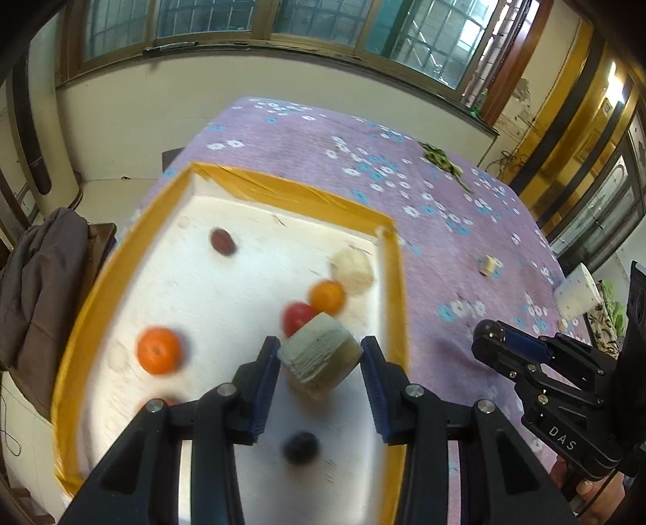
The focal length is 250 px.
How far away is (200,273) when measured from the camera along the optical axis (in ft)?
0.651

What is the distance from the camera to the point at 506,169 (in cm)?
114.6

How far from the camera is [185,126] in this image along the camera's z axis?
39.87 inches

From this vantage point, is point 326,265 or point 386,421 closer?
point 386,421

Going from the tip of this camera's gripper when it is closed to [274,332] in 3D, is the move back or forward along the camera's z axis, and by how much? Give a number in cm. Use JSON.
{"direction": "forward", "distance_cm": 6.1}

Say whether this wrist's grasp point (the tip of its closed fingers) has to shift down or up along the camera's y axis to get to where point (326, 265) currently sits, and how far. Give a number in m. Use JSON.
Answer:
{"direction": "up", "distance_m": 0.047}

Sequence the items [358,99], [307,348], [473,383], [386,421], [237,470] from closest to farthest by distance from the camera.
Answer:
[386,421] → [307,348] → [237,470] → [473,383] → [358,99]

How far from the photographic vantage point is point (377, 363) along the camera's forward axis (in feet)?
0.313

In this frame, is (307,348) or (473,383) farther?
(473,383)

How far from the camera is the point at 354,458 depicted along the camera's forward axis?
0.150 meters

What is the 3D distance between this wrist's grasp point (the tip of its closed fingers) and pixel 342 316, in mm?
89

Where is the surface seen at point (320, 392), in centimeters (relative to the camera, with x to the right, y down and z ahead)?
(0.1, 5.0, 10.1)

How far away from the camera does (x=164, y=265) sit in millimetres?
191

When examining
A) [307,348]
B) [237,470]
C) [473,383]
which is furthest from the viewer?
[473,383]

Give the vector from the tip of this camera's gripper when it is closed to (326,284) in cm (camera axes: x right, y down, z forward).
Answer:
(0.6, -3.0, 6.9)

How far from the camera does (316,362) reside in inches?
3.78

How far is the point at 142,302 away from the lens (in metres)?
0.167

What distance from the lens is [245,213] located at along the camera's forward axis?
24.9cm

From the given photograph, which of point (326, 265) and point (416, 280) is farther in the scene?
point (416, 280)

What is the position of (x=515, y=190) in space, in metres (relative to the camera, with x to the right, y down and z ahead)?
(1.242, -0.555, 1.130)

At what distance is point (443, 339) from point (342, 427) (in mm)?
140

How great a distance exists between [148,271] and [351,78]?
1.195 metres

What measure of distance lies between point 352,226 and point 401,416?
224 mm

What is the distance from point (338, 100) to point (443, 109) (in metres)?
0.557

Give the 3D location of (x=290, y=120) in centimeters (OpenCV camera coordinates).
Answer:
(-5.4, -29.8, 40.0)

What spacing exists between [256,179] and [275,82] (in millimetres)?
1051

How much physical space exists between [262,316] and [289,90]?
117.6 centimetres
